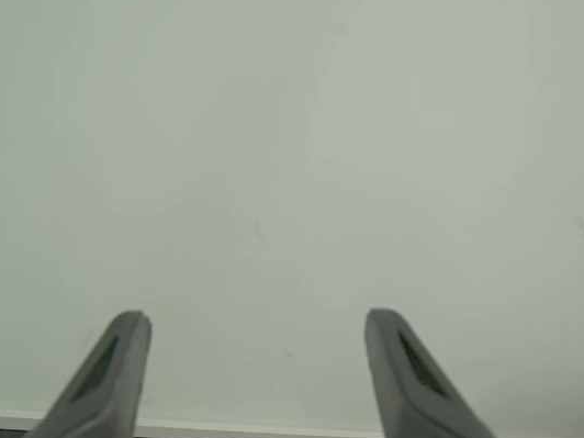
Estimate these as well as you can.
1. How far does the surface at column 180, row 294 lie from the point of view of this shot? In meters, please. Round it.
0.68m
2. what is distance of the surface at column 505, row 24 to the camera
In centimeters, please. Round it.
65cm
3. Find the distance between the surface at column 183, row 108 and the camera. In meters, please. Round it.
0.61m
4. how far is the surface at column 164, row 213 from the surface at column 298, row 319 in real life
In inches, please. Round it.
9in
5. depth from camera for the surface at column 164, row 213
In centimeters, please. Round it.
64cm
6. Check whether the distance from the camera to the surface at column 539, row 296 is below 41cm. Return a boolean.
False
